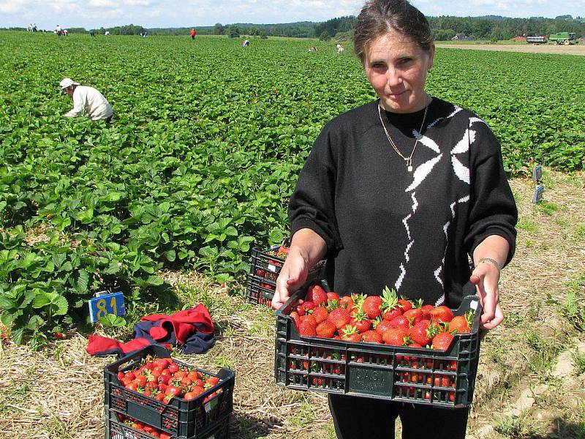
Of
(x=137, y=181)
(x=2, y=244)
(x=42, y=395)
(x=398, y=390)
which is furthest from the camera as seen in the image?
(x=137, y=181)

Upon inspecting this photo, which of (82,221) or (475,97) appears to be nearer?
(82,221)

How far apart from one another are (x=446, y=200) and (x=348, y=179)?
1.18ft

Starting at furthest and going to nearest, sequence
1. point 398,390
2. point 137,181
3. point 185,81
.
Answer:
1. point 185,81
2. point 137,181
3. point 398,390

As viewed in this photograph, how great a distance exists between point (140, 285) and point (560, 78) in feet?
91.9

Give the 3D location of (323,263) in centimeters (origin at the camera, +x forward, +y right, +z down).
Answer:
(264, 13, 19)

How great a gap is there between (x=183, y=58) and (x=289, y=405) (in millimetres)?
31235

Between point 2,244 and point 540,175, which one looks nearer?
point 2,244

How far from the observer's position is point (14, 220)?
6.59 m

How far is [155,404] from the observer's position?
116 inches

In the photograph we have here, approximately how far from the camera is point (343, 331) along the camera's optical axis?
2078mm

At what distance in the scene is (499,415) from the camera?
386 cm

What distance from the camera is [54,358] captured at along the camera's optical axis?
409 centimetres

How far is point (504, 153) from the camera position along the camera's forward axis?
34.8 feet

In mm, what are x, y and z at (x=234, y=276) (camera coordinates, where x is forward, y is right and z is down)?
(5387, -502, 495)

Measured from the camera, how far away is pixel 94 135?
941cm

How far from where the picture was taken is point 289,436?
3557mm

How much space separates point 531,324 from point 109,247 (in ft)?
11.3

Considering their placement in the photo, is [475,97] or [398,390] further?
[475,97]

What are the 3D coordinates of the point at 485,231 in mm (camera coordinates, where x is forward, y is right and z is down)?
(2189, 678, 42)

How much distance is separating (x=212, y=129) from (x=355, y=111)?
29.0ft

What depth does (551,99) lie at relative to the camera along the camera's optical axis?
17.4 meters

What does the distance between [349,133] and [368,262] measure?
475 millimetres
